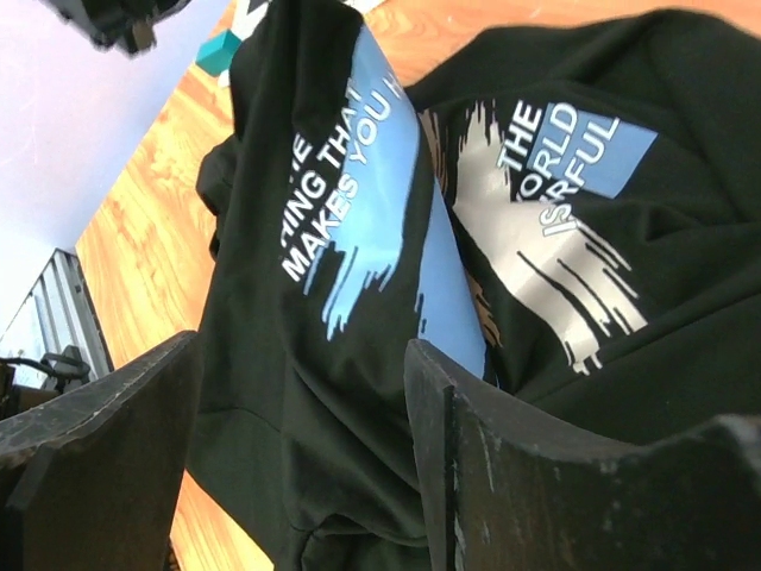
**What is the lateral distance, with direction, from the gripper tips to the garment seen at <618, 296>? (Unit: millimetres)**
120 millimetres right

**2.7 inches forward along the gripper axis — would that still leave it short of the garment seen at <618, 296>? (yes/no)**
no

